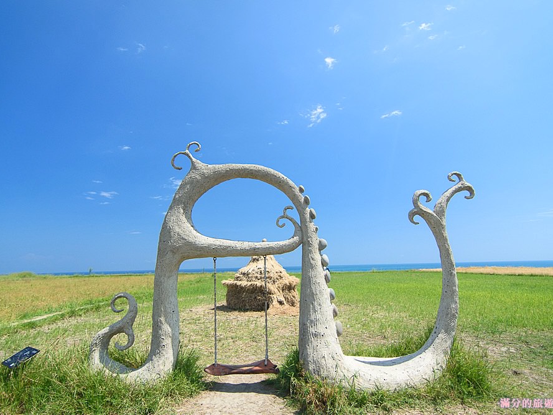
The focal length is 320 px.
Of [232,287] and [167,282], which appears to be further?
[232,287]

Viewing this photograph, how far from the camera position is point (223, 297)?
13225mm

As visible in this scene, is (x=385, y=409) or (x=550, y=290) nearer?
(x=385, y=409)

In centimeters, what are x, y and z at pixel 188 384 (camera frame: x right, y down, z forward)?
(-113, 226, 412)

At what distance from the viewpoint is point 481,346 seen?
609 centimetres

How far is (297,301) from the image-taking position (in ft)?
34.3

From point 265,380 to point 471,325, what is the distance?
552cm

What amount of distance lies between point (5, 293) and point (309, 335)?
17.6 metres

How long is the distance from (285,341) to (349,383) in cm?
319

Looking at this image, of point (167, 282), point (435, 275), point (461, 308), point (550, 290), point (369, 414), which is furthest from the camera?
point (435, 275)

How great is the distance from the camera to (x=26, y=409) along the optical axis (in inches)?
138

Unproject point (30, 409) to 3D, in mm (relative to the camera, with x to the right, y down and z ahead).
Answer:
(-2645, 2178, 3480)

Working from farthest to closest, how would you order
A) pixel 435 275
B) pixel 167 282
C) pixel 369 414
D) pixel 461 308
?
pixel 435 275 → pixel 461 308 → pixel 167 282 → pixel 369 414

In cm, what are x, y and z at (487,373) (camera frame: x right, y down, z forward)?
(266, 209, 406)

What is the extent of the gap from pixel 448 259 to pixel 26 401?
209 inches

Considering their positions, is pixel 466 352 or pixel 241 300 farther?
pixel 241 300

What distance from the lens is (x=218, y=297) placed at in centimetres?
1330

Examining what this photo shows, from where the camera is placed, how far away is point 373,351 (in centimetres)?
519

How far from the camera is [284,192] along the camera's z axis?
459 centimetres

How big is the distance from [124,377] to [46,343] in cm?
365

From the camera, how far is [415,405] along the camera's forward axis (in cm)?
363

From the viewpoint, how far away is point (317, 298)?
4.09 meters

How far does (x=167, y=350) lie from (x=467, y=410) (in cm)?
357
